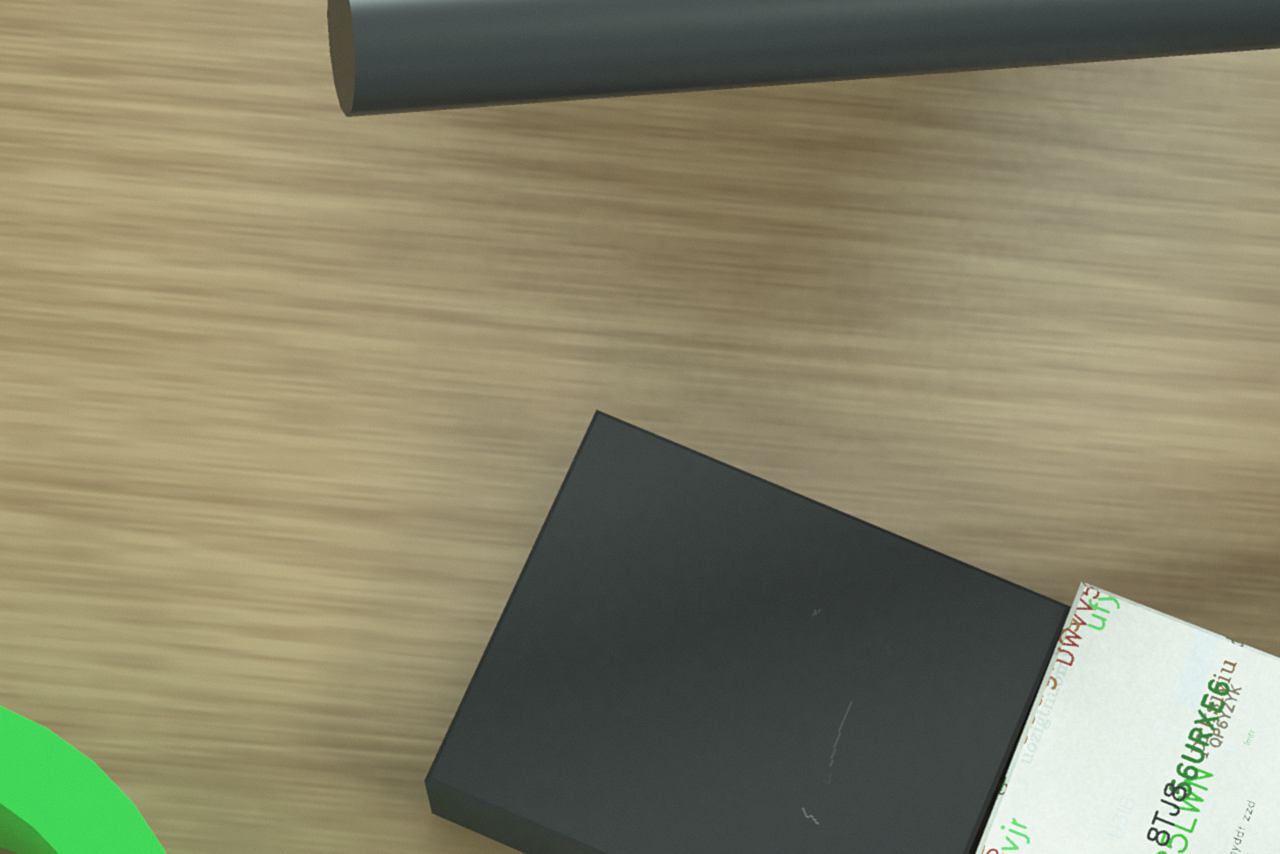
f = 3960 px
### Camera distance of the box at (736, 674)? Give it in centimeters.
62.6 centimetres

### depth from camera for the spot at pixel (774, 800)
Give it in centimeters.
62.0 centimetres

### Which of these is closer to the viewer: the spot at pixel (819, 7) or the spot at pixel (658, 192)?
the spot at pixel (819, 7)

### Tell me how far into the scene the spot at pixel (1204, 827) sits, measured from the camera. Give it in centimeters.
61.6 centimetres

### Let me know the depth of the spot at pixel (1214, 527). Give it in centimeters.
66.0 centimetres

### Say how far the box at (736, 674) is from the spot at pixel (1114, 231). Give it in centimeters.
11.0 centimetres

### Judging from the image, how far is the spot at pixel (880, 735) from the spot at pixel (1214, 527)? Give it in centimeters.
7.6 centimetres

